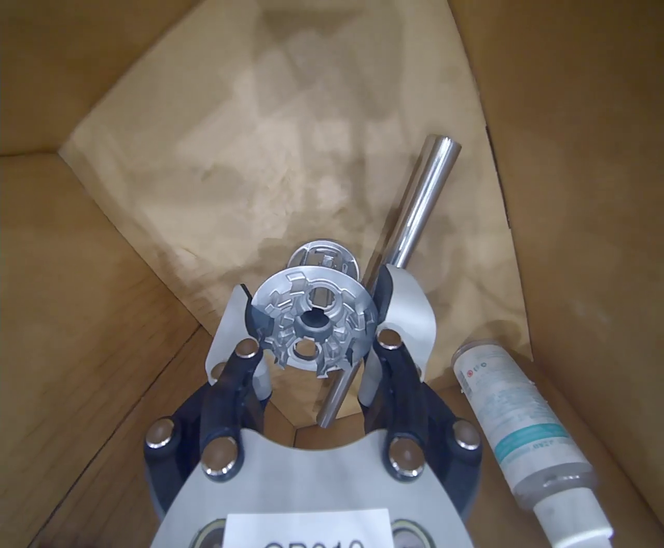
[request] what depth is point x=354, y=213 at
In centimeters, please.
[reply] 15.7 cm
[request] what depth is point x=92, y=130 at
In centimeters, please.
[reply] 13.8 cm
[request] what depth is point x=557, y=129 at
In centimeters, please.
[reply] 9.1 cm
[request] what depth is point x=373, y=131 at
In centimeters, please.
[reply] 13.7 cm
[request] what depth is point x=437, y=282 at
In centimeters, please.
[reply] 17.4 cm
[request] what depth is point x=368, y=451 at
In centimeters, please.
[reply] 6.0 cm
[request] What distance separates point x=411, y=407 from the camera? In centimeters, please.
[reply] 6.8 cm
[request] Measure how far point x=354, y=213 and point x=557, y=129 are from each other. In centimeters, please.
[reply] 10.2 cm
